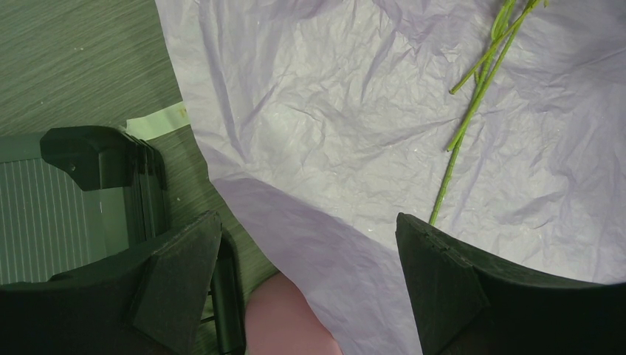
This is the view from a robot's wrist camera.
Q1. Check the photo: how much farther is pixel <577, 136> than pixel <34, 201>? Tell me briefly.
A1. With pixel <34, 201> set to zero depth, pixel <577, 136> sits at 0.15 m.

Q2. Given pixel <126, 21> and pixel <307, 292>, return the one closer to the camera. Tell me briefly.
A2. Of pixel <126, 21> and pixel <307, 292>, the camera is closer to pixel <307, 292>.

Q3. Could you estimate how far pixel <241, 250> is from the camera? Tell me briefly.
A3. Pixel <241, 250> is at a depth of 0.33 m.

